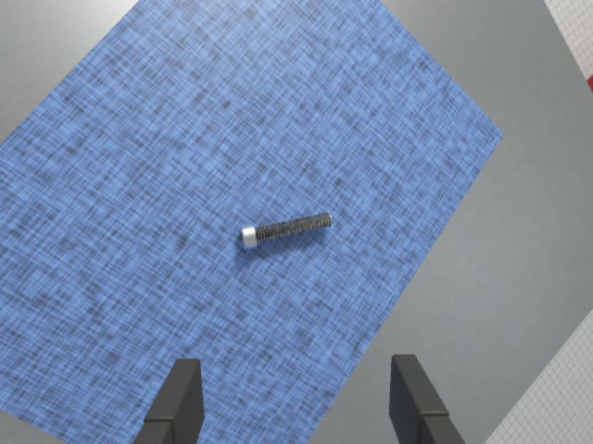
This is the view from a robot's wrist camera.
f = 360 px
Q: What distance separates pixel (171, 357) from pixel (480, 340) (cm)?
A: Roughly 27.7 cm.
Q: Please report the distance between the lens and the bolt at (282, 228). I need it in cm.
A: Roughly 26.5 cm.
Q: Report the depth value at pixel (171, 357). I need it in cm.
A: Roughly 25.5 cm.
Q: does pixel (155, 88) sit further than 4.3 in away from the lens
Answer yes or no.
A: Yes.
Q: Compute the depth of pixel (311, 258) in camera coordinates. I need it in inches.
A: Roughly 11.3 in.
